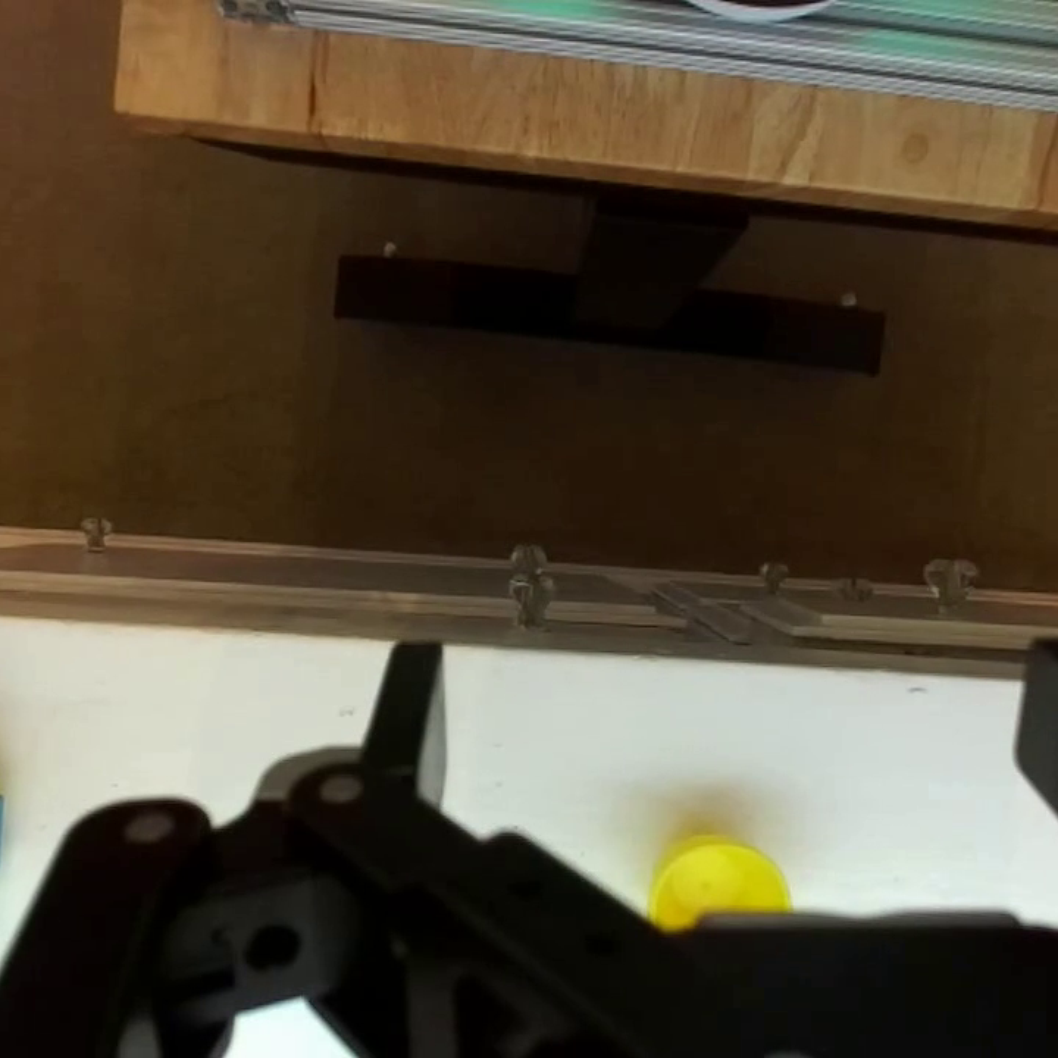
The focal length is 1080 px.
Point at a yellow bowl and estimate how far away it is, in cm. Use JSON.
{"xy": [714, 876], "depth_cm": 44.2}
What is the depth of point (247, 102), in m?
0.490
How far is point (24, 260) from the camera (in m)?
1.338
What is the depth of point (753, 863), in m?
0.444
